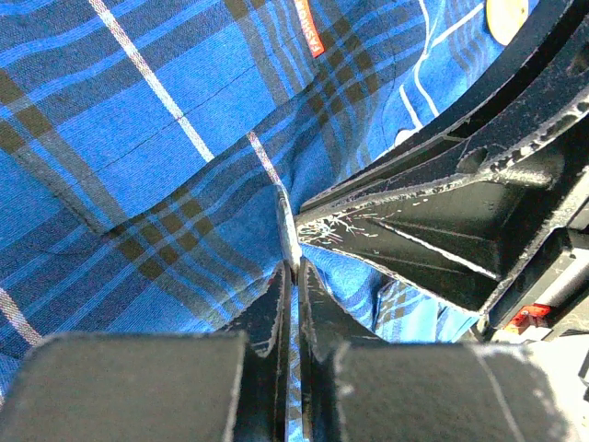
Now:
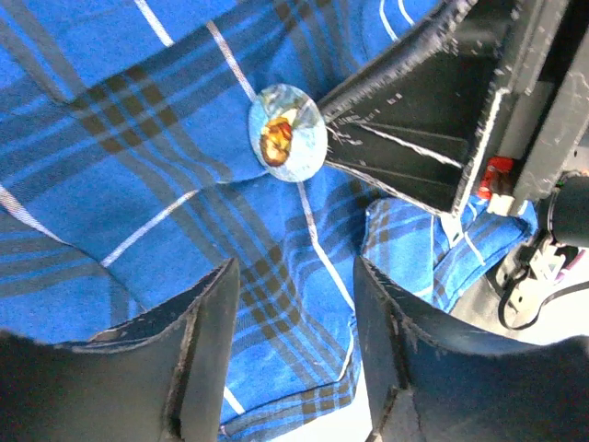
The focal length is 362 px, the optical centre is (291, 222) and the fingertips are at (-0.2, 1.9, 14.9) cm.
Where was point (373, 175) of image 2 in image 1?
[389, 267]
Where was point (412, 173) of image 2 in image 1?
[432, 264]
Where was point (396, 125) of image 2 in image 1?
[418, 224]
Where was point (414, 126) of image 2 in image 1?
[439, 226]
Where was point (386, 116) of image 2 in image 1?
[408, 215]
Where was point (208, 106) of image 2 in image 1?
[242, 208]
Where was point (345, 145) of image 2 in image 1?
[358, 237]
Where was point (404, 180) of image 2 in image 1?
[423, 271]
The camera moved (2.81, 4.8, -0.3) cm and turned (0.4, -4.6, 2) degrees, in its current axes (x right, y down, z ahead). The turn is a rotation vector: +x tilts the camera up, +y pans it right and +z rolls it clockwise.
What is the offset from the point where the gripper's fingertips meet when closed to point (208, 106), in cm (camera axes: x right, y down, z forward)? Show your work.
In image 1: (242, 208)
Lens distortion: small
Without the rotation = (242, 208) rotated by (-0.4, 4.6, -2) degrees = (271, 212)
Parallax in y = 212 - 106 = 106 px
Pixels from centre = 212 - 222 = -10 px
Depth = (focal length · move down - pixels from centre · move ahead) / parallax = (362 · 4.8 - (-10) · (-0.3)) / 106 = (1737.6 - 3) / 106 = 1734.6 / 106 = 16.4 cm
Right of the camera = (x - centre x) · depth / focal length = (208 - 291) · 16.4 / 362 = -3.8 cm
Down from the camera = (y - centre y) · depth / focal length = (106 - 222) · 16.4 / 362 = -5.3 cm
Offset = (right, down, depth) - fingertips = (-3.8, -5.3, 16.4) - (-0.2, 1.9, 14.9) = (-3.6, -7.2, 1.5) cm
Is that point where the fingertips would close? no
